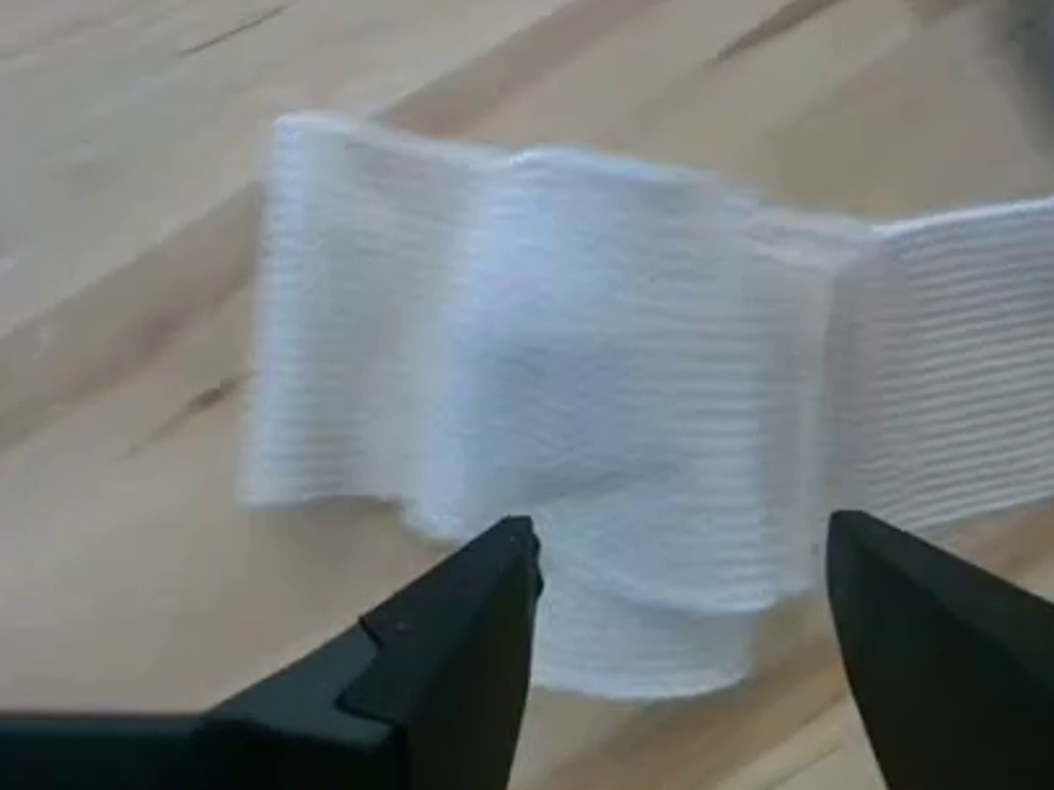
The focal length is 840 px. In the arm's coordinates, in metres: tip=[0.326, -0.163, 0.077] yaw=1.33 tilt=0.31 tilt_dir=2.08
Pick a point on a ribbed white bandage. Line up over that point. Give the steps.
Ribbed white bandage: pixel (635, 358)
Where the gripper would land: (576, 455)
Offset right in the image ≈ 0.011 m
Offset up in the image ≈ 0.020 m
Image right, in the arm's axes = (cos(yaw), sin(yaw)) = (cos(1.33), sin(1.33)) = (0.238, 0.971)
Image up, in the arm's axes = (-sin(yaw), cos(yaw)) = (-0.971, 0.238)
Move = offset right · image right + offset up · image up = 0.011 · (0.238, 0.971) + 0.020 · (-0.971, 0.238) = (-0.017, 0.015) m
Goal = tip + move = (0.326, -0.163) + (-0.017, 0.015) = (0.309, -0.148) m
Length of the move = √((-0.017)² + 0.015²) = 0.023 m
Lined up before moving (within 0.02 m)? 0.023 ≥ 0.02, so no
